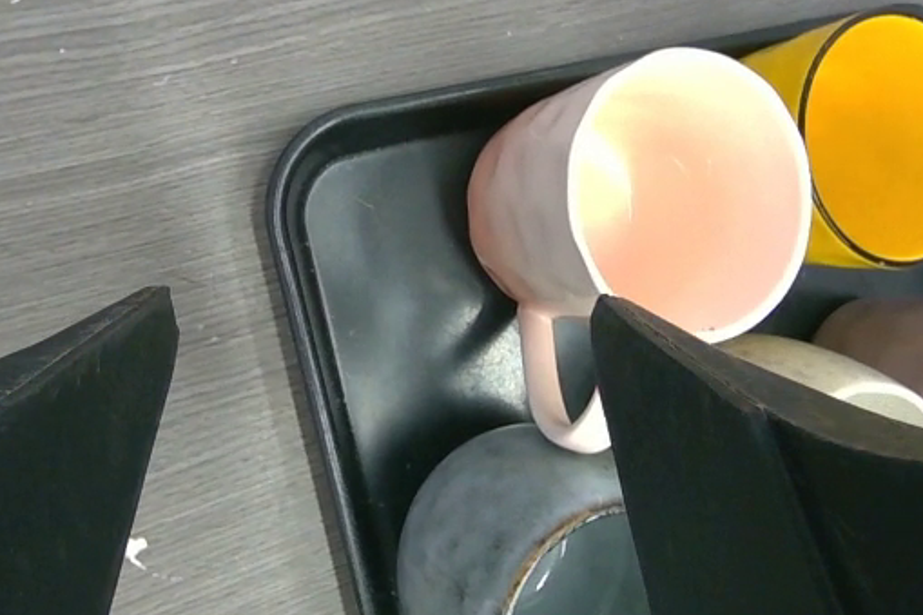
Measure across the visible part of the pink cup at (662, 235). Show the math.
Real size ≈ 10.1 cm
Endpoints: (516, 298), (808, 173)
Size in pixels = sqrt((808 - 516)^2 + (298 - 173)^2) = 318 px
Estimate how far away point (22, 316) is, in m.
0.24
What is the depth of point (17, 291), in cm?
23.6
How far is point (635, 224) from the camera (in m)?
0.29
